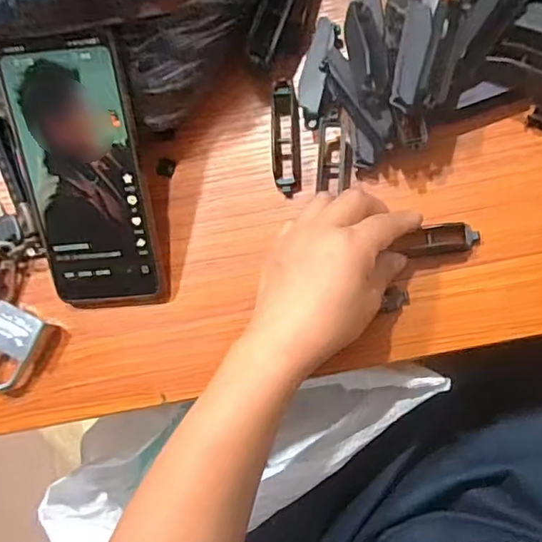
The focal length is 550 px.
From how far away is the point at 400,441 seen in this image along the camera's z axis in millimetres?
425

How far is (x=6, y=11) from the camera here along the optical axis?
0.380 m

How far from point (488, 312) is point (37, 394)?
0.331 metres

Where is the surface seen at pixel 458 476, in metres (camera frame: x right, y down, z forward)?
(0.151, 0.165, 0.402)

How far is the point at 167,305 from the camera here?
0.410 metres

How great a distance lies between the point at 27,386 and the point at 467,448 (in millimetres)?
342

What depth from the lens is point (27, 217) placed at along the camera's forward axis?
433mm

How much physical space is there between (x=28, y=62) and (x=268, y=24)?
15.6cm

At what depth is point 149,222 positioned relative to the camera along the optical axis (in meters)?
0.402

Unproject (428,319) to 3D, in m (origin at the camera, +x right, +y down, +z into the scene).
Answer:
(0.112, 0.036, 0.371)

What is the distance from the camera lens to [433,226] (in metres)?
0.372

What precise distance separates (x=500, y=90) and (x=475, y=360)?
0.241 meters

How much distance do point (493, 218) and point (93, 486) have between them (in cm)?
42.9

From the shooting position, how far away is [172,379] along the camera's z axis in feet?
1.318

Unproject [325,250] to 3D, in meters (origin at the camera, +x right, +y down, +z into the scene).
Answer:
(0.034, -0.009, 0.323)

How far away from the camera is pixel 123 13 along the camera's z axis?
37.3 centimetres

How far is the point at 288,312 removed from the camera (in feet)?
1.040
